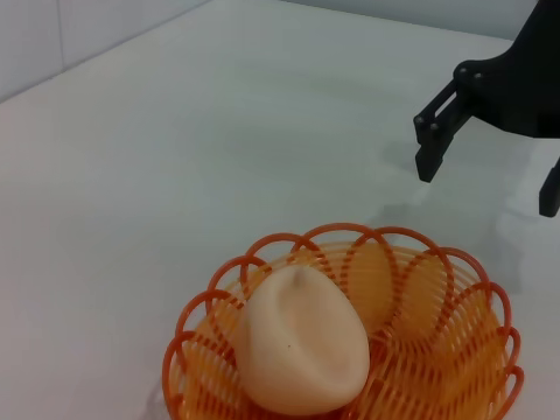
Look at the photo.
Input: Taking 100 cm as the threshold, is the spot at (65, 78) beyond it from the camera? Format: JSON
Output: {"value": false}
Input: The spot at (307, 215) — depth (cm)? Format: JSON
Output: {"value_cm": 46.8}
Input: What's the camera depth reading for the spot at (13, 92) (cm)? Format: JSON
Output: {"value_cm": 59.0}
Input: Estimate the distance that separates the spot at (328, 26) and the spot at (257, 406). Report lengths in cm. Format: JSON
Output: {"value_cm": 62.5}
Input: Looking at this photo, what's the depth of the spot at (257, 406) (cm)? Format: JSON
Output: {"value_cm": 30.7}
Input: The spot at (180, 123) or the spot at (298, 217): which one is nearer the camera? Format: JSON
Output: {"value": "spot at (298, 217)"}
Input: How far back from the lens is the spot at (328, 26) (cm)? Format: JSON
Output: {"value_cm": 84.9}
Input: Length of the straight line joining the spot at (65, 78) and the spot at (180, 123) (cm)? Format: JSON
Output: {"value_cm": 13.0}
